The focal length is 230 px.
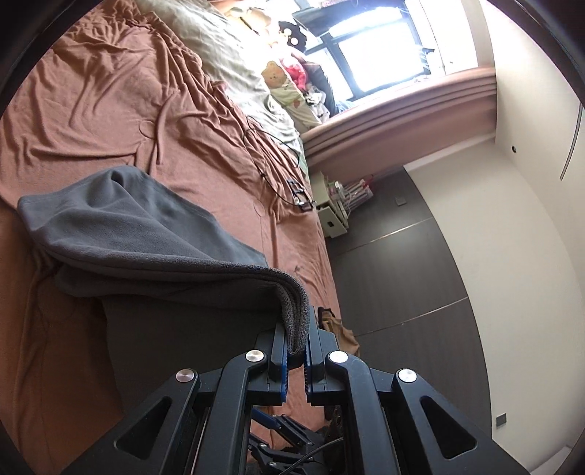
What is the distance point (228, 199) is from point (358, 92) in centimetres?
257.3

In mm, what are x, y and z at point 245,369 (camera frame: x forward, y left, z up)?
(72, 17, -42)

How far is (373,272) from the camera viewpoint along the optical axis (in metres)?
1.734

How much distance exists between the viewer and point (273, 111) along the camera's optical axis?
1.090 metres

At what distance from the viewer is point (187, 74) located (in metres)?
0.457

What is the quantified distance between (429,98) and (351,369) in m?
1.974

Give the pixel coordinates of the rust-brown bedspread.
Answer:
(110, 91)

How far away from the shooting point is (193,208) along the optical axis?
393mm

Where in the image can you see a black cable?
[264,176]

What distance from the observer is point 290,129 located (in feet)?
3.903

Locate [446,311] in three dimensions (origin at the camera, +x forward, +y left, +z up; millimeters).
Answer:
(1312, -1091, -409)

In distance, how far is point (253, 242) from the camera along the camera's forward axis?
22.97 inches

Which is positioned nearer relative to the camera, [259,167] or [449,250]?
[259,167]

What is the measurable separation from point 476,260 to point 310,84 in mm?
1914

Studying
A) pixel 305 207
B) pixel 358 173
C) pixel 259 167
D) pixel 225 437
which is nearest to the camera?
pixel 225 437

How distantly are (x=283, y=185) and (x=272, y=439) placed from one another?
2.559ft

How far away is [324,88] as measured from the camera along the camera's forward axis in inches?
59.68

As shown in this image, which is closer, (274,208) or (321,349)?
(321,349)

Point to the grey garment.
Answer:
(146, 233)

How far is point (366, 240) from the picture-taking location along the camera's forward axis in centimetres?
188.4
